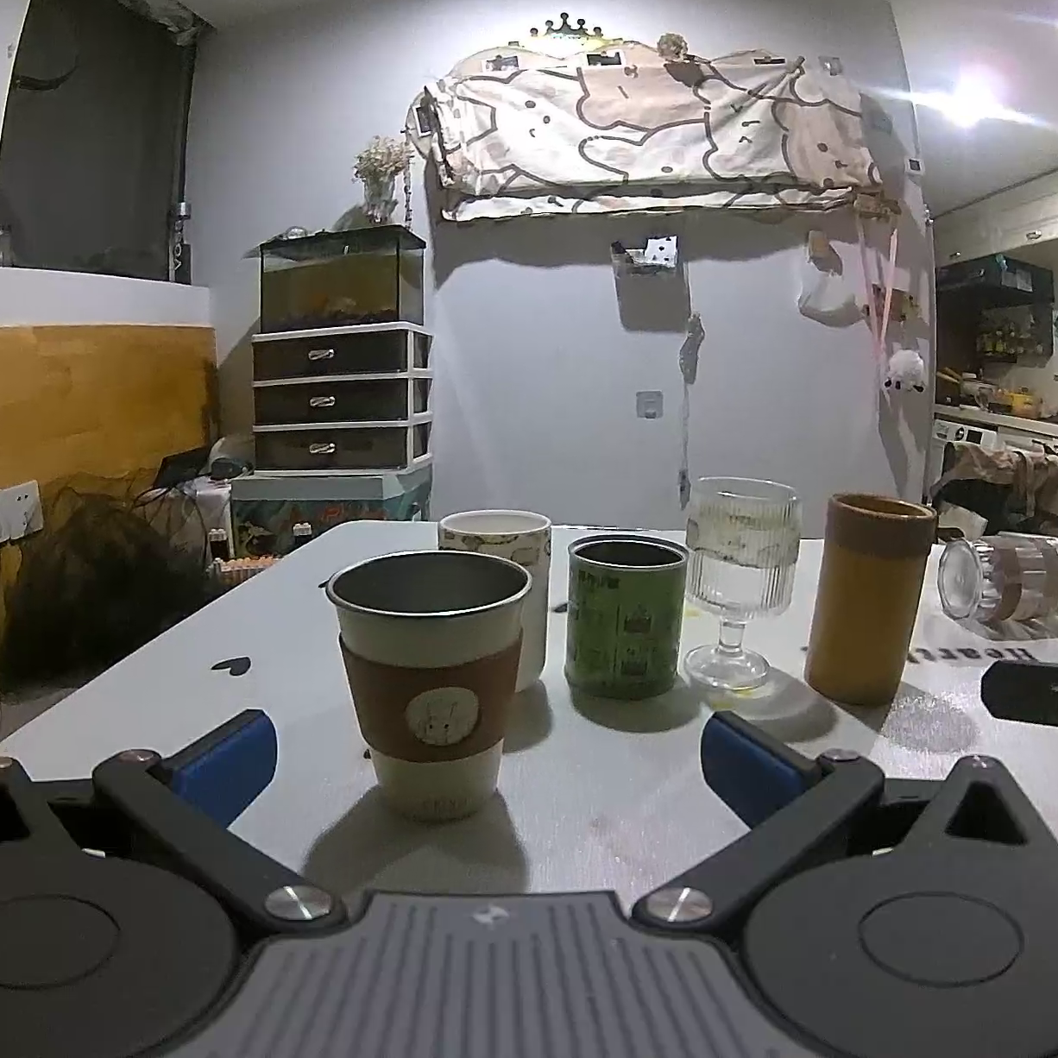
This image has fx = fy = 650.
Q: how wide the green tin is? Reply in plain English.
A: Around 6.8 cm across.
